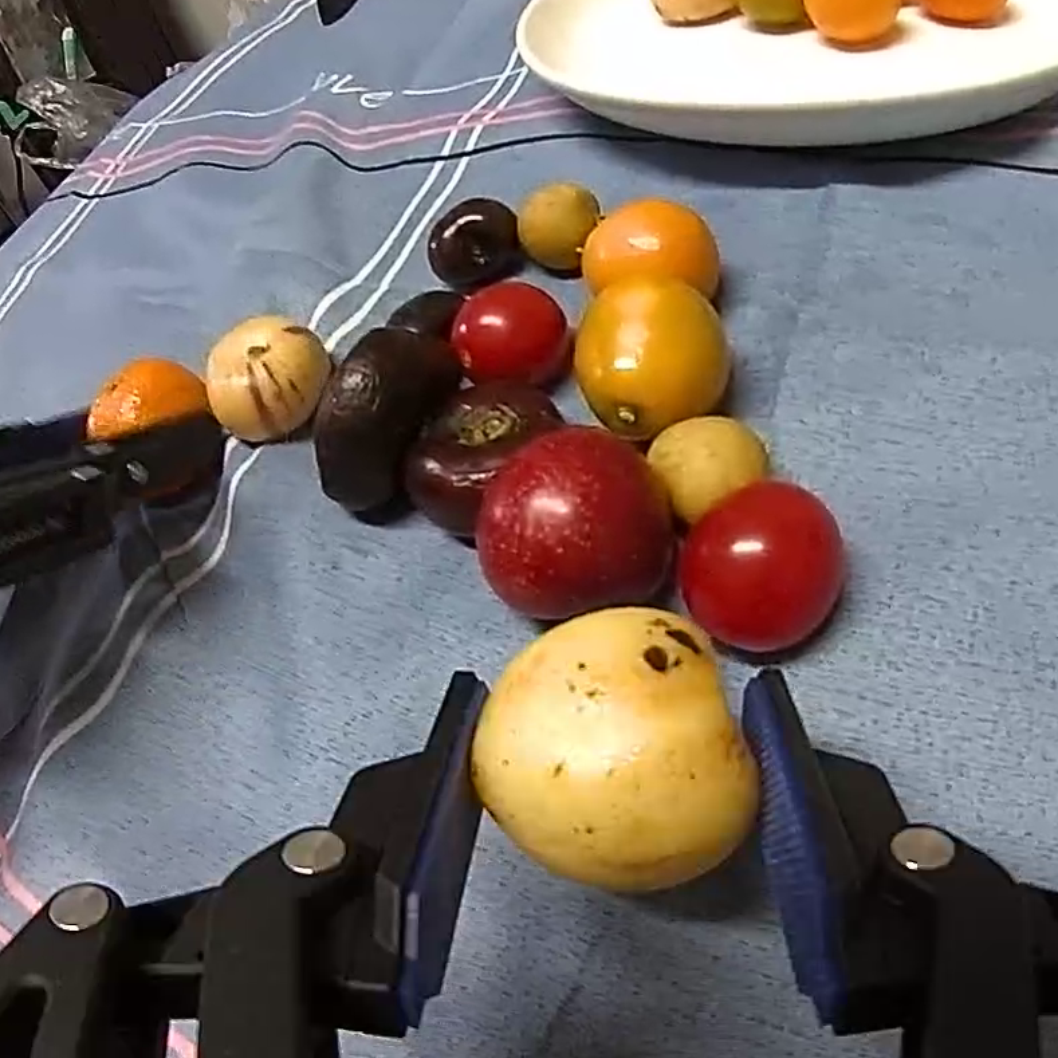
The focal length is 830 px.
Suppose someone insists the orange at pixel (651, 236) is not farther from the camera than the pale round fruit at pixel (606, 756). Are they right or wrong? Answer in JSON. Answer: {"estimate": "wrong"}
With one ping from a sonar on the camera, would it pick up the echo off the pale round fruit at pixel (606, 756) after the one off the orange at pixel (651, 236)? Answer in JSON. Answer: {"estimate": "no"}
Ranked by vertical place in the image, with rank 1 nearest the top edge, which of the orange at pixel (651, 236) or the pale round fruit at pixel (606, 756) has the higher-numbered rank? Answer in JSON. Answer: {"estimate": "the pale round fruit"}
